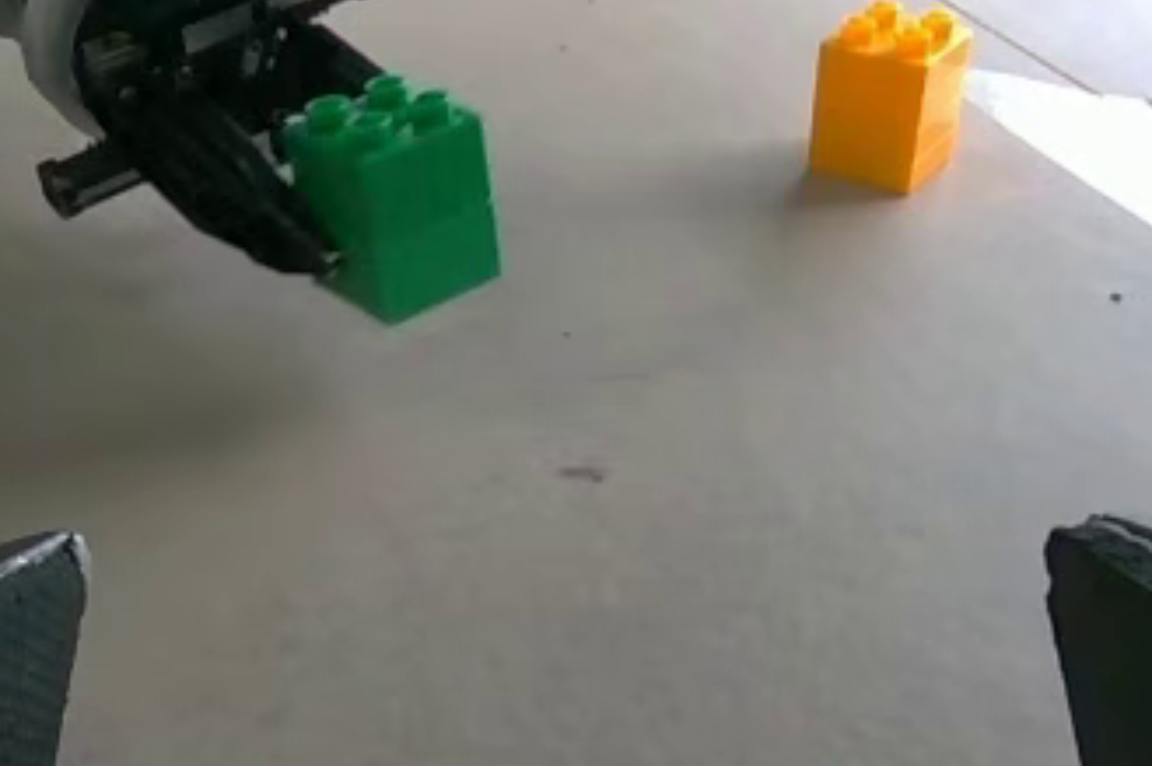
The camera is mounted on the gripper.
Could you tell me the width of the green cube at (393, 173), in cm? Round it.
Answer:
Around 4cm, I'd say.
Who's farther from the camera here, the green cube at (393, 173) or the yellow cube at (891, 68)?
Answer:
That's the yellow cube.
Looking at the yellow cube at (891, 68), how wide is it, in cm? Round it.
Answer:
I'd put it at 4cm.
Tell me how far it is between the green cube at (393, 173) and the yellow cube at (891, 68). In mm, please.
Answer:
Looks like 151mm.
